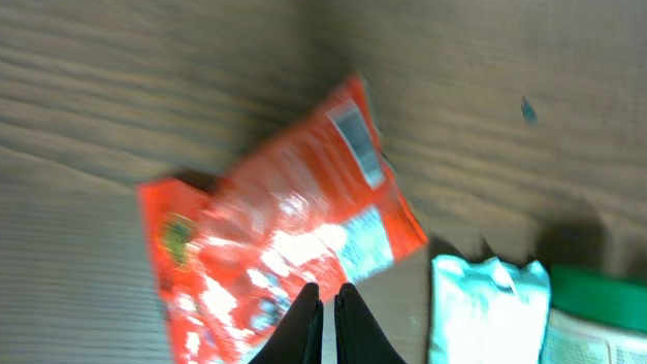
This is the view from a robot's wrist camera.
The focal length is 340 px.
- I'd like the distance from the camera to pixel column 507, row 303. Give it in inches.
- 8.2 in
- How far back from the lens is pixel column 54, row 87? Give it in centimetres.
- 18.3 cm
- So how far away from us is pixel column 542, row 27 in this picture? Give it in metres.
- 0.245 m
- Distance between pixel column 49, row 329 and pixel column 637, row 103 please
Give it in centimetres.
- 42.6 cm
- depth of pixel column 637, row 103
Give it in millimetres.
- 259 mm
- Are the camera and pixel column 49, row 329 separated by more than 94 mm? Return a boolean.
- true
